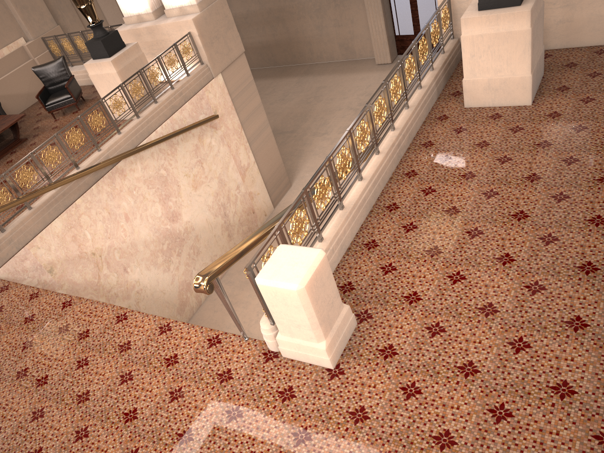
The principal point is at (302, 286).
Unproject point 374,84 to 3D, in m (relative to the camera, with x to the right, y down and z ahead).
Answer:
(1.95, -5.42, 13.93)

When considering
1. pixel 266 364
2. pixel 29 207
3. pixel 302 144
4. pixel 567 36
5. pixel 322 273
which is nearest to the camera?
pixel 322 273

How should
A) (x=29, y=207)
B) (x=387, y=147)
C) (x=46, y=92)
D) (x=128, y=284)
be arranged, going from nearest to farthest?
(x=387, y=147) → (x=29, y=207) → (x=128, y=284) → (x=46, y=92)

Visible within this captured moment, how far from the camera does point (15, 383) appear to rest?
4.64 metres

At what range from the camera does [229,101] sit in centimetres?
931

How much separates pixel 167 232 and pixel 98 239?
1.32 meters

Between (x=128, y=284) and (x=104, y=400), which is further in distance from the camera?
(x=128, y=284)

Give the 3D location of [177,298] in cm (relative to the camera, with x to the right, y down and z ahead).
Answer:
(-213, 21, 886)

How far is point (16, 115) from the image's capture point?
9.08 metres

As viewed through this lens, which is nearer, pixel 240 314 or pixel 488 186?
pixel 488 186

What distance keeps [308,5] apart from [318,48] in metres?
1.24

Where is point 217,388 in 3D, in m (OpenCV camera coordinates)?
(-0.64, 0.77, 3.93)

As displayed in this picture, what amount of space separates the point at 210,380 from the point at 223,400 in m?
0.25

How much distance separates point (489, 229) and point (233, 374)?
2.40 m

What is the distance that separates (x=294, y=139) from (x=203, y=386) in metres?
10.0

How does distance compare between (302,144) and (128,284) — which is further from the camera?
(302,144)

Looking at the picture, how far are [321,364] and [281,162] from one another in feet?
25.8

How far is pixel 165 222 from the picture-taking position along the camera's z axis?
27.5 feet

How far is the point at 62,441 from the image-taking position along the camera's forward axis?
399 cm

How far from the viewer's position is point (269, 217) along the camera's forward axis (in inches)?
425

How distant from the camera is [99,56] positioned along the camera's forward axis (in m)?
8.09

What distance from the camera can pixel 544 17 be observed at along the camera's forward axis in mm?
6034

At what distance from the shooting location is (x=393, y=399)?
3437 mm
